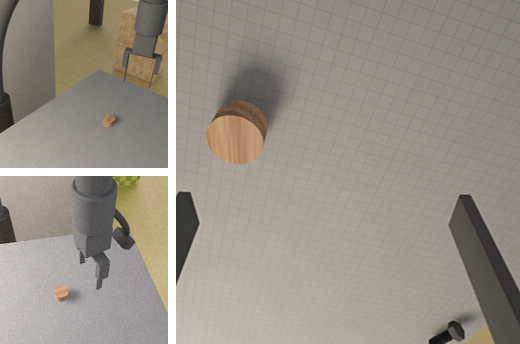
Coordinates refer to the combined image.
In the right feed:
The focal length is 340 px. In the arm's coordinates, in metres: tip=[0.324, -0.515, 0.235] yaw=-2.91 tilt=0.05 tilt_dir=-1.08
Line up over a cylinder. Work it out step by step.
Cylinder: pixel (237, 133)
Going straight down, the gripper lands at: (326, 56)
Error right in the picture ≈ -0.055 m
Error up in the picture ≈ -0.042 m
Picture right, in the arm's axes = (cos(yaw), sin(yaw)) = (cos(-2.91), sin(-2.91)) = (-0.973, -0.230)
Picture up, in the arm's axes = (-sin(yaw), cos(yaw)) = (0.230, -0.973)
Move = error right * picture right + error up * picture up = -0.055 * (-0.973, -0.230) + (-0.042) * (0.230, -0.973) = (0.044, 0.054) m
Target = tip + move = (0.324, -0.515) + (0.044, 0.054) = (0.368, -0.461) m
Distance to move = sqrt(0.044^2 + 0.054^2) = 0.070 m
Lined up already (within 0.02 m)? 0.070 >= 0.02, so no
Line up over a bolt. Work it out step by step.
Bolt: pixel (449, 334)
Going straight down, the gripper lands at: (326, 56)
Error right in the picture ≈ 0.144 m
Error up in the picture ≈ -0.300 m
Picture right, in the arm's axes = (cos(yaw), sin(yaw)) = (cos(-2.91), sin(-2.91)) = (-0.973, -0.230)
Picture up, in the arm's axes = (-sin(yaw), cos(yaw)) = (0.230, -0.973)
Move = error right * picture right + error up * picture up = 0.144 * (-0.973, -0.230) + (-0.300) * (0.230, -0.973) = (-0.209, 0.259) m
Target = tip + move = (0.324, -0.515) + (-0.209, 0.259) = (0.115, -0.256) m
Distance to move = sqrt((-0.209)^2 + 0.259^2) = 0.333 m
Lined up already (within 0.02 m)? 0.333 >= 0.02, so no
